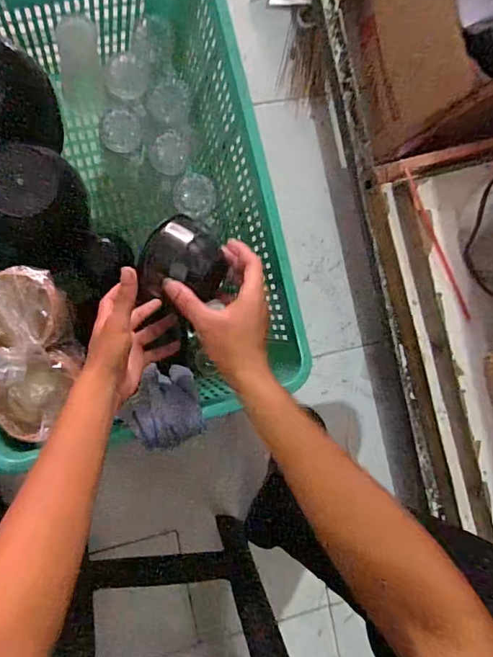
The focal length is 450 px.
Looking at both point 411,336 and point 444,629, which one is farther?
point 411,336

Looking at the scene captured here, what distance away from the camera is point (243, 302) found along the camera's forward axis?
463 millimetres

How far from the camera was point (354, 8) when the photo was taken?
822 mm

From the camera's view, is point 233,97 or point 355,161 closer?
point 233,97

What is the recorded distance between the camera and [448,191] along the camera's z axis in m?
0.72

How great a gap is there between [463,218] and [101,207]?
584 mm

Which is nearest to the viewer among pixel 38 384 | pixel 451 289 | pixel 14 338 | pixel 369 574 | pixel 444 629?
pixel 444 629

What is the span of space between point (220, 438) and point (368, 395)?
30.9cm

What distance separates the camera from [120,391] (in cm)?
45.0

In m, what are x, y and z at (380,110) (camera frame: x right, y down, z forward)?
(0.228, -0.389, 0.857)

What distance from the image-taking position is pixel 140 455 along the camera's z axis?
842 millimetres

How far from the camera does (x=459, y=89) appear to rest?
27.90 inches

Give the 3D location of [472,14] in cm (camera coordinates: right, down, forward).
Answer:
(28.9, -41.7, 65.8)

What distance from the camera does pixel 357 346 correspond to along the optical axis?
93.8 cm

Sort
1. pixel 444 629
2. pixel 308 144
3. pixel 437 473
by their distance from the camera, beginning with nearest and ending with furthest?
pixel 444 629, pixel 437 473, pixel 308 144

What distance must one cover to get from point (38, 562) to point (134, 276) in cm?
26.7

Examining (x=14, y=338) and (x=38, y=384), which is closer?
(x=14, y=338)

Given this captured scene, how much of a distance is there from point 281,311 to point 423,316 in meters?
0.26

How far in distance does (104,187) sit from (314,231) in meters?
0.41

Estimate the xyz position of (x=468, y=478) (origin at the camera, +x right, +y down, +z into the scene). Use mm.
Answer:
(334, 236, 762)

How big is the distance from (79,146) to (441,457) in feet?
2.67

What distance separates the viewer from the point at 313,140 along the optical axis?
0.90m

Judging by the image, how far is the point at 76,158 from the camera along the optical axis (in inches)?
30.38
